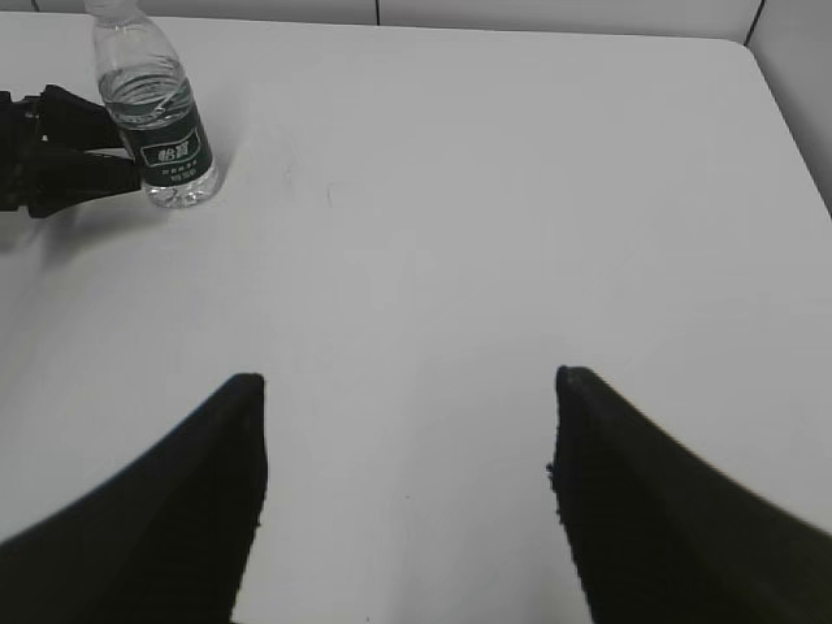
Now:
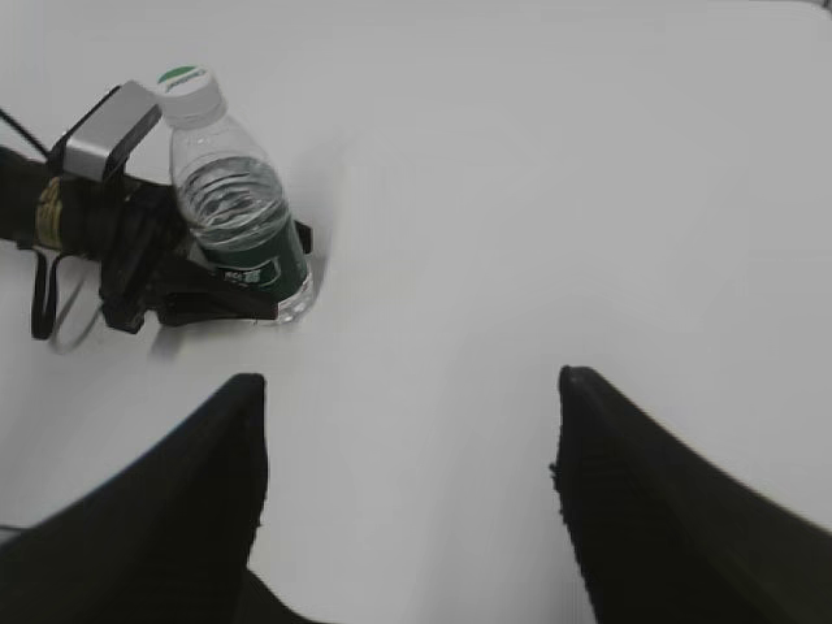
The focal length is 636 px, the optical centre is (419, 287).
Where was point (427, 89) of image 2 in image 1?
[373, 109]
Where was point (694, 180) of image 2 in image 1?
[626, 195]
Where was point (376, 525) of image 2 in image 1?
[321, 526]
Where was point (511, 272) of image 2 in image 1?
[456, 279]
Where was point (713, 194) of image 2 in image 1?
[643, 208]
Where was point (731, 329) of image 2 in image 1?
[662, 331]
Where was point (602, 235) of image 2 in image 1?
[542, 246]
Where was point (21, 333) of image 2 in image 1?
out of view
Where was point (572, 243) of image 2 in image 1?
[514, 253]
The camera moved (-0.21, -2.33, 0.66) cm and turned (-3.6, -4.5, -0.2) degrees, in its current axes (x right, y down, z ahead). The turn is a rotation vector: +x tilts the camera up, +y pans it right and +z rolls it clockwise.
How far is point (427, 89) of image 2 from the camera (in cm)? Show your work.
Match in image 1: (373, 109)
Lens distortion: small
With the camera's turn undone = (373, 109) rotated by (3.6, 4.5, 0.2) degrees = (423, 66)
Shift in y = 66 - 89 = -23 px
Pixels from centre = 66 - 287 = -221 px
Depth = (focal length * move down - pixels from centre * move ahead) / shift = (636 * (-2.33) - (-221) * 0.66) / (-23) = (-1481.88 - (-145.86)) / (-23) = -1336.02 / (-23) = 58.1 cm
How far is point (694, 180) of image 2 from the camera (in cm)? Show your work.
Match in image 1: (626, 195)
Lens distortion: small
With the camera's turn undone = (626, 195) rotated by (3.6, 4.5, 0.2) degrees = (686, 151)
Shift in y = 151 - 180 = -29 px
Pixels from centre = 151 - 287 = -136 px
Depth = (focal length * move down - pixels from centre * move ahead) / shift = (636 * (-2.33) - (-136) * 0.66) / (-29) = (-1481.88 - (-89.76)) / (-29) = -1392.12 / (-29) = 48.0 cm
